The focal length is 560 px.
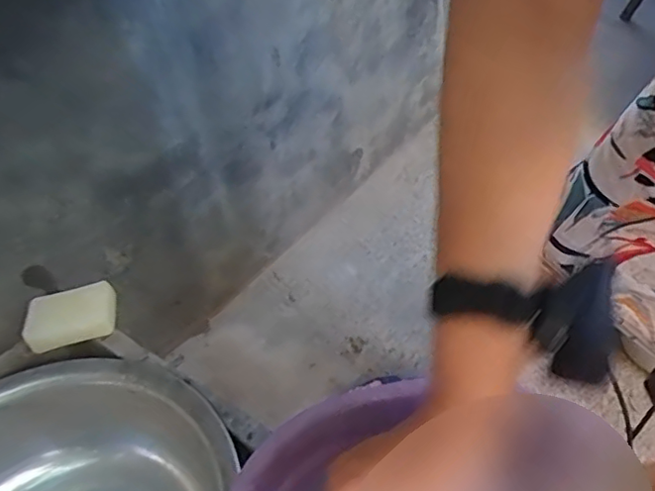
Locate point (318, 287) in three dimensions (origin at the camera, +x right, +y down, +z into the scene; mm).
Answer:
(-19, 93, 1231)

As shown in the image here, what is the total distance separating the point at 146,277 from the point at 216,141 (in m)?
0.269

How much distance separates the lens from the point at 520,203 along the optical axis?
0.996ft

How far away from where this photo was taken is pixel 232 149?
1049 mm

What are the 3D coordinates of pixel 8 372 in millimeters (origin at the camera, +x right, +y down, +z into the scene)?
(-361, 145, 659)

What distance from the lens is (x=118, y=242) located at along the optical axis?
92.3 centimetres

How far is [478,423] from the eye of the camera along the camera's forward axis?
1.482 ft

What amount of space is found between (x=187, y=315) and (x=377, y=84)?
0.698 m

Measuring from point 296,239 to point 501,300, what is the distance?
1042 mm

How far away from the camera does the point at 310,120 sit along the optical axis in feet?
3.916

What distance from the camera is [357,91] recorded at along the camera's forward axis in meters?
1.298

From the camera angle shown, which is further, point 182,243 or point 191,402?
point 182,243

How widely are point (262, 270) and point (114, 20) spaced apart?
24.72 inches

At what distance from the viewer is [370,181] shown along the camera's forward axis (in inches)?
58.12

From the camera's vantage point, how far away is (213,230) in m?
1.096

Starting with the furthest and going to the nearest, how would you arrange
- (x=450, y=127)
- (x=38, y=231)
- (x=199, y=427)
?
(x=38, y=231) > (x=199, y=427) > (x=450, y=127)

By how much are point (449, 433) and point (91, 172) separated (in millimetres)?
652

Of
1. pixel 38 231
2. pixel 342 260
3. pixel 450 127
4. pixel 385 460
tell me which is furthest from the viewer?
pixel 342 260

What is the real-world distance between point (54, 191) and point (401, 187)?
87.8 centimetres

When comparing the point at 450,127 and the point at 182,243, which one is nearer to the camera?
the point at 450,127

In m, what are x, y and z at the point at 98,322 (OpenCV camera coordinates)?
(-0.268, 0.090, 0.674)

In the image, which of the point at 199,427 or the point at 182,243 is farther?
the point at 182,243

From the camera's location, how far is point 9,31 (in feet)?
2.301
